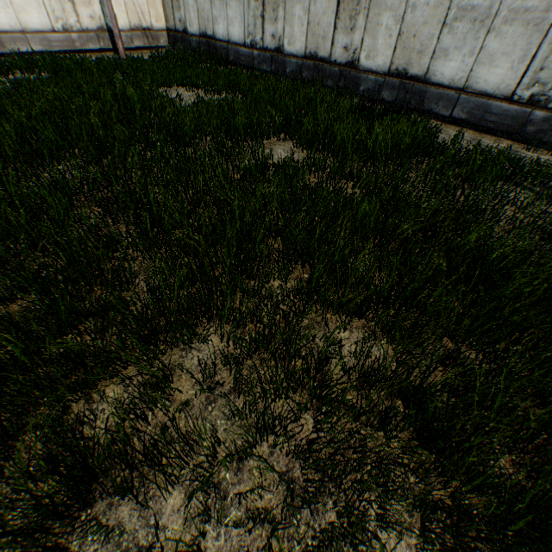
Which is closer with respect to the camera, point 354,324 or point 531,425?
point 531,425

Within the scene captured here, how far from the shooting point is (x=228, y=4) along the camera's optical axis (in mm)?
12242

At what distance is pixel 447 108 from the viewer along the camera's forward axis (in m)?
8.37

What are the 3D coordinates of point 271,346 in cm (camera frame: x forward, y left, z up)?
(263, 5, -67)

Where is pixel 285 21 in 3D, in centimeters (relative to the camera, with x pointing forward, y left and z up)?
(1077, -35, 994)

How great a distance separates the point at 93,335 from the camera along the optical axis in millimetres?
2803

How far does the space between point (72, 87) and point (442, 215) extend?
10.2m

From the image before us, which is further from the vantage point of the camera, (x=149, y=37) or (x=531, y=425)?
(x=149, y=37)

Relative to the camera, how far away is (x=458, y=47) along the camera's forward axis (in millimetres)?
7598

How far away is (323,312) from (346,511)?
5.59 ft

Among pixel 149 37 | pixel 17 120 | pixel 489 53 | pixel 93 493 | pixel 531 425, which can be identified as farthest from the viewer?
pixel 149 37

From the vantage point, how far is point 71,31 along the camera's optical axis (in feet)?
44.4

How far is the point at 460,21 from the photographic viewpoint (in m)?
7.33

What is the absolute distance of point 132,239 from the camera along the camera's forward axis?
332 centimetres

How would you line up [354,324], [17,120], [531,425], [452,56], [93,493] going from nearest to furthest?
[93,493] → [531,425] → [354,324] → [17,120] → [452,56]

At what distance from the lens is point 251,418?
232cm

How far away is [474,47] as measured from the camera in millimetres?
7363

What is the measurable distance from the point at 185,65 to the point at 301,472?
48.9 feet

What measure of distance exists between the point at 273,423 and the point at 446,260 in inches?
111

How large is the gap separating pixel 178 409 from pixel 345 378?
58.8 inches

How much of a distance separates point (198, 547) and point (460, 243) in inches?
149

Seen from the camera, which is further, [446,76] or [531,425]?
[446,76]

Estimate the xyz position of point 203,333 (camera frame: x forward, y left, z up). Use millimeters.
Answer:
(2879, 751, -598)
